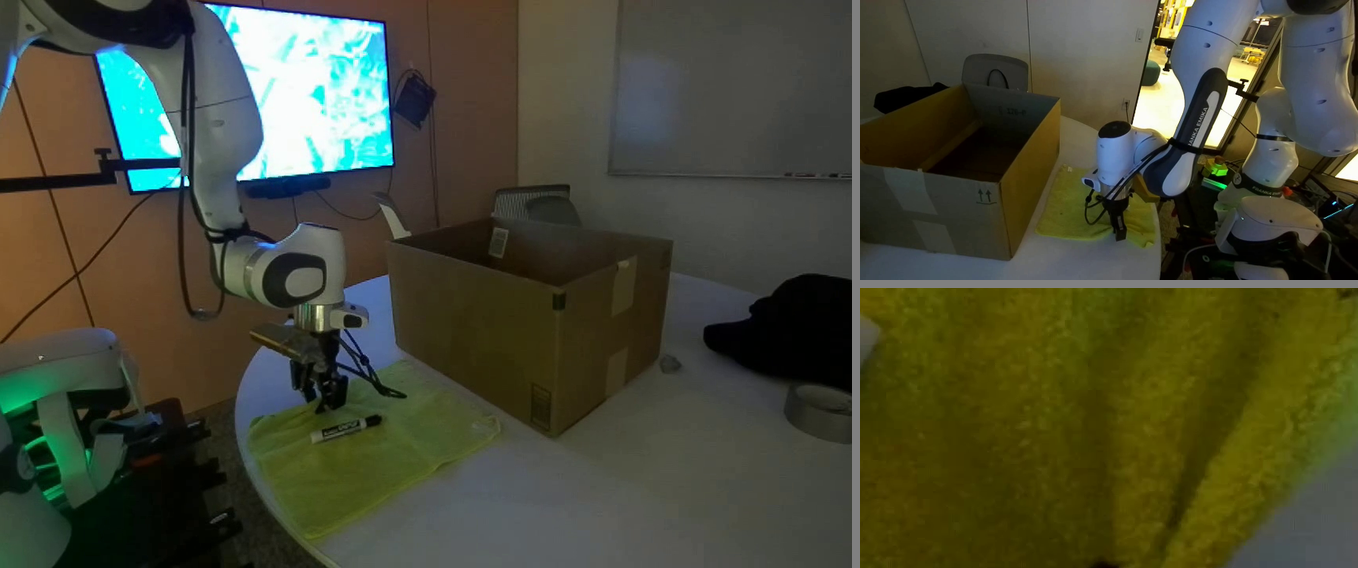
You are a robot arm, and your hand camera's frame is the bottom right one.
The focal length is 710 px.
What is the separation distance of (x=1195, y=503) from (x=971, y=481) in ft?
0.158

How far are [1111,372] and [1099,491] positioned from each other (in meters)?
0.026

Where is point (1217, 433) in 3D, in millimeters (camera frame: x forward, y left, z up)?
(157, -23, -2)

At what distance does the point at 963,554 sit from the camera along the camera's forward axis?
6.04 inches

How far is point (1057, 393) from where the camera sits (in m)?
0.152

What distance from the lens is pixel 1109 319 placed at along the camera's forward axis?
15.4 centimetres

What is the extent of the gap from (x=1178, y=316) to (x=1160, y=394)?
0.017 metres

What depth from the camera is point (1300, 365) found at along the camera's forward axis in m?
0.152

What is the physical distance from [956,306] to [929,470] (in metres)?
0.035

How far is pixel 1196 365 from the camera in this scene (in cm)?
15.7

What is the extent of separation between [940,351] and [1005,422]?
0.020m

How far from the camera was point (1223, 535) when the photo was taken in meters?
0.149

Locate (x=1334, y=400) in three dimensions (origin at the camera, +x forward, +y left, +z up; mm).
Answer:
(150, -44, 5)

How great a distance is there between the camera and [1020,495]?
0.154m

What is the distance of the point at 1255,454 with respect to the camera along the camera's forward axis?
0.151 meters

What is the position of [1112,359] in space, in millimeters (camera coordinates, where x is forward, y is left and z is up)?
(156, 0, 14)

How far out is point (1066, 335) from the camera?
0.151m
